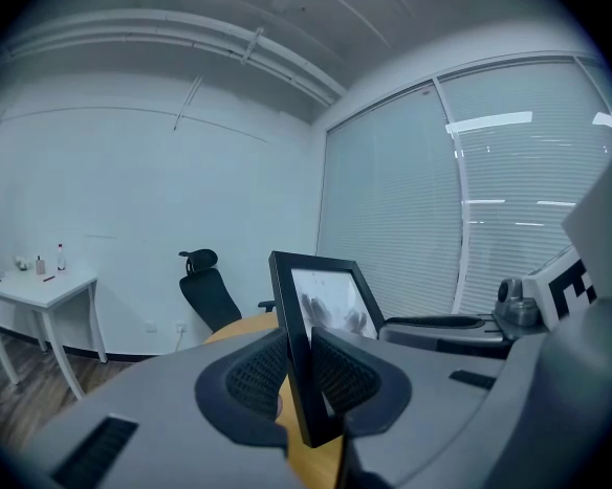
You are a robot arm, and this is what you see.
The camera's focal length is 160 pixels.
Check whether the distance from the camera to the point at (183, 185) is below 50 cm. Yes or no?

no

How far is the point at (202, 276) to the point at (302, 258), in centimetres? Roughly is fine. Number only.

127

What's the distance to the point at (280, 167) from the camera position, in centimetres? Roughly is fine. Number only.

168

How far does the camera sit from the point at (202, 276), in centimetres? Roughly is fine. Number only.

110

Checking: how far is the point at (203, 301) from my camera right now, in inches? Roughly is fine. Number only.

37

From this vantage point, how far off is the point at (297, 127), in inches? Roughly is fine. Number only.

71

